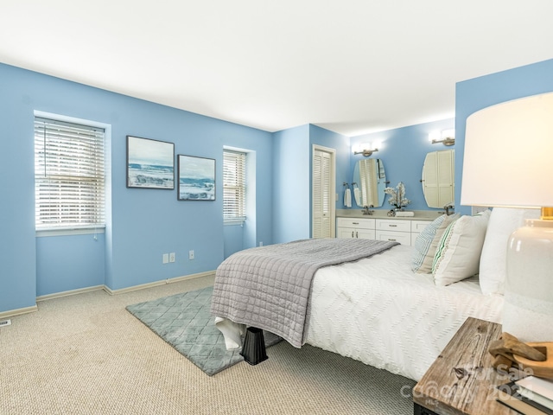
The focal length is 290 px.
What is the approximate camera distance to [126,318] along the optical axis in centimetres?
279

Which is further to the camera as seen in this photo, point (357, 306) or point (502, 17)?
point (502, 17)

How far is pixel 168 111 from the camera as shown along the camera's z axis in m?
4.02

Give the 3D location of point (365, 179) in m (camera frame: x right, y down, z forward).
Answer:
(1.67, -0.53, 5.47)

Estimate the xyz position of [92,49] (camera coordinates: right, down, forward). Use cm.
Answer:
(-159, -136, 252)

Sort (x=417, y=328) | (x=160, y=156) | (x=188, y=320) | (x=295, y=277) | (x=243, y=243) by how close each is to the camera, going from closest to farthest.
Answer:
(x=417, y=328), (x=295, y=277), (x=188, y=320), (x=160, y=156), (x=243, y=243)

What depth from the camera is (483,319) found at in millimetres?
1264

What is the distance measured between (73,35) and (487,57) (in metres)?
3.56

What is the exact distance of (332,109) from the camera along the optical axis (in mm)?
4125

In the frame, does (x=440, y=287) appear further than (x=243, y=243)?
No

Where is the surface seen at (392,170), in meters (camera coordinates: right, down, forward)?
(2.07, -0.66, 5.22)

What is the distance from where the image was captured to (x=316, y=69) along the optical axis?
290cm

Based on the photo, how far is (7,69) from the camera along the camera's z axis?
9.21ft

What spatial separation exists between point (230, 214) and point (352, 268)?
3.53 meters

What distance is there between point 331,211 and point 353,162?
44.7 inches

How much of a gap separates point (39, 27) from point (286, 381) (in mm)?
3087

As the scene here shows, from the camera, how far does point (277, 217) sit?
211 inches

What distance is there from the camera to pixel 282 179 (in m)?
5.29

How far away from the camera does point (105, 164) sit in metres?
3.63

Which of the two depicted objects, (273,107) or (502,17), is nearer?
(502,17)

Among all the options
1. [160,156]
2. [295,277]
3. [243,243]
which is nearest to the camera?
[295,277]

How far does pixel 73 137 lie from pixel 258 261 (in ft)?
9.62

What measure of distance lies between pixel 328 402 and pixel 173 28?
2732 mm
